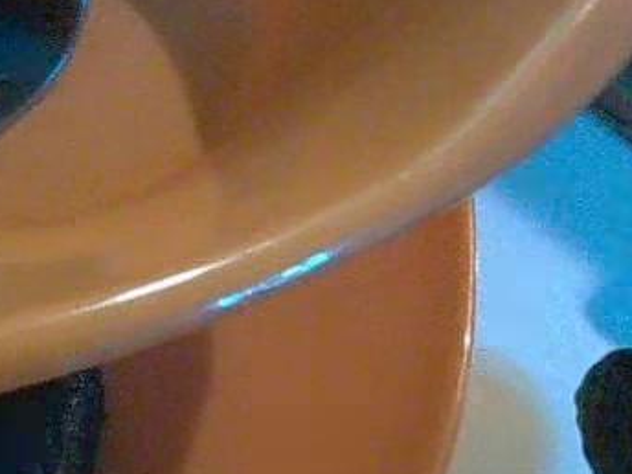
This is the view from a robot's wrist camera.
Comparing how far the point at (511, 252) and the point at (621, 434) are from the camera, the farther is the point at (511, 252).
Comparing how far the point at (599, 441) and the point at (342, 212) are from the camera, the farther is the point at (599, 441).
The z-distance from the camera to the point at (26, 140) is 3.6 inches.
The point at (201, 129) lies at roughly 3.7 inches from the camera.
